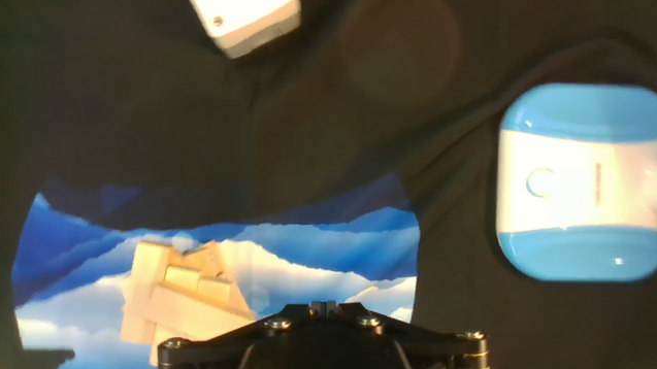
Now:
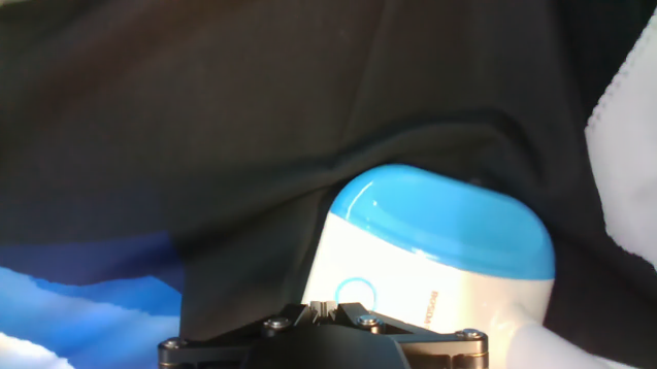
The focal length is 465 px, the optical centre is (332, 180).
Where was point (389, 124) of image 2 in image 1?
[529, 57]
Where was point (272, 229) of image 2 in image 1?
[462, 154]
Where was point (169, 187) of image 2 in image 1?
[384, 141]
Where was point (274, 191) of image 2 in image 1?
[457, 127]
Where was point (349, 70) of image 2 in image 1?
[489, 26]
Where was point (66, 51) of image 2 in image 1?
[296, 66]
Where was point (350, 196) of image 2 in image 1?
[516, 115]
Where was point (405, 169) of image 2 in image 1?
[552, 86]
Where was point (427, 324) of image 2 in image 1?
[599, 191]
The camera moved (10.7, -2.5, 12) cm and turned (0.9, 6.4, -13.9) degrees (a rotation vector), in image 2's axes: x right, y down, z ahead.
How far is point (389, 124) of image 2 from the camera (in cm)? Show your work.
Same point in image 1: (529, 57)
Lens distortion: small
Without the rotation = (529, 57) rotated by (-0.9, -6.4, 13.9) degrees = (492, 112)
Disparity in x = 492 − 389 = 103 px
Pixels from centre = 492 − 332 = 160 px
Depth = (focal length × move right − pixels from centre × move ahead) / disparity = (465 × 10.7 − 160 × 12) / 103 = (4975.5 − 1920) / 103 = 3055.5 / 103 = 29.7 cm
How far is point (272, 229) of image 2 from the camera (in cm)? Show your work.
Same point in image 1: (462, 154)
Lens distortion: small
Without the rotation = (462, 154) rotated by (-0.9, -6.4, 13.9) degrees = (409, 187)
Disparity in x = 409 − 272 = 137 px
Pixels from centre = 409 − 332 = 77 px
Depth = (focal length × move right − pixels from centre × move ahead) / disparity = (465 × 10.7 − 77 × 12) / 137 = (4975.5 − 924) / 137 = 4051.5 / 137 = 29.6 cm
